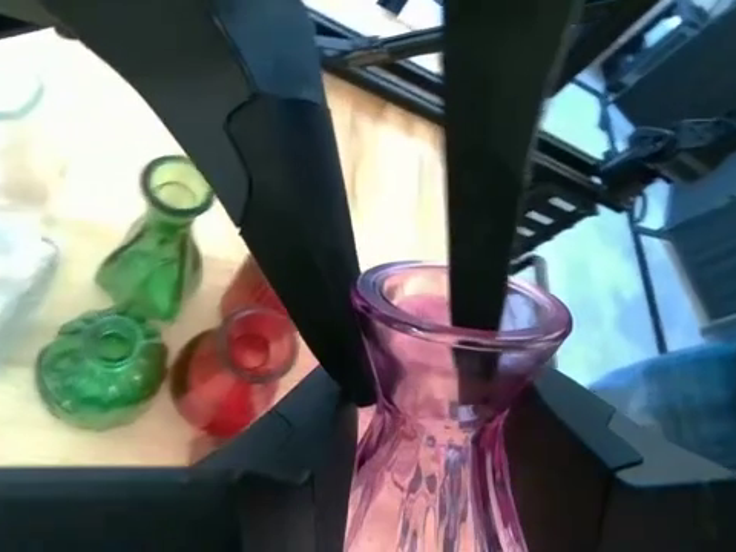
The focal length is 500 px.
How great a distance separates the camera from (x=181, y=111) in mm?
65

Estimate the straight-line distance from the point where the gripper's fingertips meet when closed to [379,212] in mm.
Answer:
406

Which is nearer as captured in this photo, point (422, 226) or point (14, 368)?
point (14, 368)

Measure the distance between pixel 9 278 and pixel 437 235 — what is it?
377 millimetres

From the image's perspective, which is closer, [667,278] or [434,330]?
[434,330]

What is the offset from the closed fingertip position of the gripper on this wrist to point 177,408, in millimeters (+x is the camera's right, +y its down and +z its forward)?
(-130, 62, 197)

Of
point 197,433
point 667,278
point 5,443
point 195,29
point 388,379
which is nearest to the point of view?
point 195,29

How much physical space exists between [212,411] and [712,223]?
2782 millimetres

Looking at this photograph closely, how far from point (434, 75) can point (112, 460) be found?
0.52 meters

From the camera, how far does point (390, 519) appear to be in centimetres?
8.5

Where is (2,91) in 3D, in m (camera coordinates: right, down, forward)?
(-0.275, -0.139, 0.376)

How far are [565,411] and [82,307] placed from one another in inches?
12.31

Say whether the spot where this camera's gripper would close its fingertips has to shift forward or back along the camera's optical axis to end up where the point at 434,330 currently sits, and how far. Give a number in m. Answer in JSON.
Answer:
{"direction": "back", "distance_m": 0.035}

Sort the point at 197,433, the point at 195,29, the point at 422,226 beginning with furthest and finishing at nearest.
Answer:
the point at 422,226 → the point at 197,433 → the point at 195,29

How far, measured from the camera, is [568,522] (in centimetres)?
6.8

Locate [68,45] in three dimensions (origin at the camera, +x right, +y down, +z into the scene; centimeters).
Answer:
(-24.9, -19.2, 41.4)

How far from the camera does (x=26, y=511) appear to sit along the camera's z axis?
3.5cm

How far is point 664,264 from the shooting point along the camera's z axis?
2.37 metres

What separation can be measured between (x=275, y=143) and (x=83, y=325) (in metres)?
0.24

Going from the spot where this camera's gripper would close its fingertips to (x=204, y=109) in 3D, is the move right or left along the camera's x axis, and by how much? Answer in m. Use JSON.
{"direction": "left", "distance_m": 0.033}

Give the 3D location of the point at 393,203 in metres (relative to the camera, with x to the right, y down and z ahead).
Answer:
(0.027, -0.076, 0.520)

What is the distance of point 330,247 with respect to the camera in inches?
3.02

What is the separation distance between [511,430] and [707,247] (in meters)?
2.83

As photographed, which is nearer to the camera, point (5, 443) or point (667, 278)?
point (5, 443)

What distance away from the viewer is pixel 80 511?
1.39 inches

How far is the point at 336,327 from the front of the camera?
0.265ft

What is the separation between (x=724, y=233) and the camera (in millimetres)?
2332
